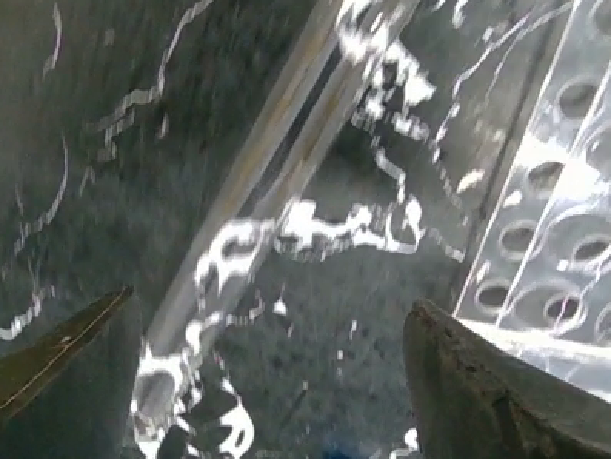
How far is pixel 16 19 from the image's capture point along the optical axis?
0.497ft

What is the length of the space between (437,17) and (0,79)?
0.105m

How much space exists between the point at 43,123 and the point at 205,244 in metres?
0.052

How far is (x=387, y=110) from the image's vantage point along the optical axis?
0.158 m

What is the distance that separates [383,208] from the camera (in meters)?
0.173

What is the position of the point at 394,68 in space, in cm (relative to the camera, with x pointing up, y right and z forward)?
(3.7, 2.0, 15.2)

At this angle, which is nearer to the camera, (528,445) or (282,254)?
(528,445)

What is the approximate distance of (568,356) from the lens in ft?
0.636

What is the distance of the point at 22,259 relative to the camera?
0.626ft

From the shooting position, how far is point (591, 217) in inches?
6.60

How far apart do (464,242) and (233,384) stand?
87 mm

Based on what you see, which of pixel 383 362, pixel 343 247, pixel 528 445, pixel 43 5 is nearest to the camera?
pixel 528 445

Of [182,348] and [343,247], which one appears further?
[182,348]

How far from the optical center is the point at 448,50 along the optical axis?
14.9cm

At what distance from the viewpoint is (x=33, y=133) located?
0.551ft

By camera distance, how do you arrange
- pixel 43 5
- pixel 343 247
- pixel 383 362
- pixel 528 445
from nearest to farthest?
pixel 528 445 → pixel 43 5 → pixel 343 247 → pixel 383 362

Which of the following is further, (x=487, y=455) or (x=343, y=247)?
(x=343, y=247)

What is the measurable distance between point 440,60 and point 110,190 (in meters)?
0.091

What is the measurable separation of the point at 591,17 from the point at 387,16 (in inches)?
1.68

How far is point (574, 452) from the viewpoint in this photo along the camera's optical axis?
0.068 m

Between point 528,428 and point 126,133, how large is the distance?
122 millimetres

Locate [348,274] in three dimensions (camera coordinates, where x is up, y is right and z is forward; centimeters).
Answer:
(-1.3, 1.2, 18.6)

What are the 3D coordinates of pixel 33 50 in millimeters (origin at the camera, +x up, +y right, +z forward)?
(43, -65, 155)
